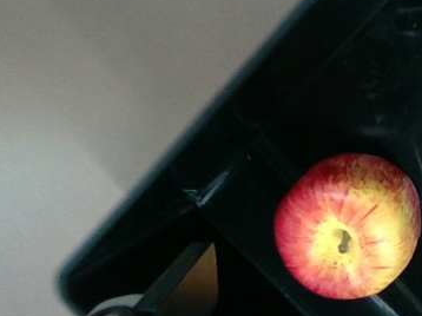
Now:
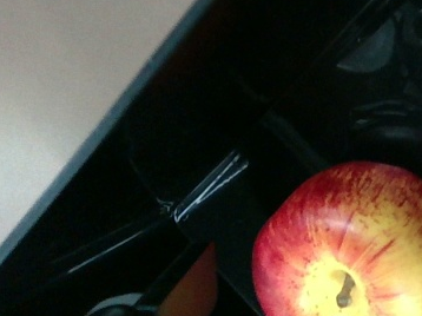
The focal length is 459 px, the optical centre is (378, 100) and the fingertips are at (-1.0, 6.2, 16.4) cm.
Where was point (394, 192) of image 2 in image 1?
[376, 173]
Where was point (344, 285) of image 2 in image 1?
[343, 238]
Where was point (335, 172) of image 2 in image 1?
[332, 161]
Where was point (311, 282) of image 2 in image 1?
[320, 237]
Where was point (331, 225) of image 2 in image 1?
[334, 197]
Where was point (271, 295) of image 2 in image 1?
[291, 248]
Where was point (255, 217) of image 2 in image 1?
[265, 200]
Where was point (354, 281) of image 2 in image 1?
[349, 235]
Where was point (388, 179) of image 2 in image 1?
[371, 165]
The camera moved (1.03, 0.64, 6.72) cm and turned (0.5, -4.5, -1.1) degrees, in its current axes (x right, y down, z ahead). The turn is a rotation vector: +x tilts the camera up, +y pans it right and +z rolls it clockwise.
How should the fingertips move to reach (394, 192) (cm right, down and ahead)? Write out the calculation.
Same point in image 1: (376, 173)
Lens distortion: small
With the camera's turn undone = (376, 173) rotated by (-0.5, 4.5, 1.1) degrees = (411, 178)
Parallax in x = 411 − 394 = 17 px
Pixels from centre = 411 − 378 = 33 px
Depth = (focal length × move right − pixels from centre × move ahead) ÷ parallax = (459 × 1.03 − 33 × 6.72) ÷ 17 = (472.77 − 221.76) ÷ 17 = 251.01 ÷ 17 = 14.8 cm
Right of the camera = (x − centre x) × depth ÷ focal length = (394 − 378) × 14.8 ÷ 459 = 0.5 cm
Down from the camera = (y − centre y) × depth ÷ focal length = (192 − 100) × 14.8 ÷ 459 = 3.0 cm
From the fingertips = (right, down, depth) − fingertips = (0.5, 3.0, 14.8) − (-1.0, 6.2, 16.4) = (1.5, -3.2, -1.6) cm
Between the fingers? no
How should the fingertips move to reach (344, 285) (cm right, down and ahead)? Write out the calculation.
Same point in image 1: (343, 238)
Lens distortion: small
With the camera's turn undone = (343, 238) rotated by (-0.5, 4.5, 1.1) degrees = (376, 242)
Parallax in y = 242 − 285 = -43 px
Pixels from centre = 242 − 100 = 142 px
Depth = (focal length × move down − pixels from centre × move ahead) ÷ parallax = (459 × 0.64 − 142 × 6.72) ÷ (-43) = (293.76 − 954.24) ÷ (-43) = -660.48 ÷ (-43) = 15.4 cm
Right of the camera = (x − centre x) × depth ÷ focal length = (344 − 378) × 15.4 ÷ 459 = -1.1 cm
Down from the camera = (y − centre y) × depth ÷ focal length = (285 − 100) × 15.4 ÷ 459 = 6.2 cm
From the fingertips = (right, down, depth) − fingertips = (-1.1, 6.2, 15.4) − (-1.0, 6.2, 16.4) = (-0.1, 0.0, -1.0) cm
Between the fingers? yes
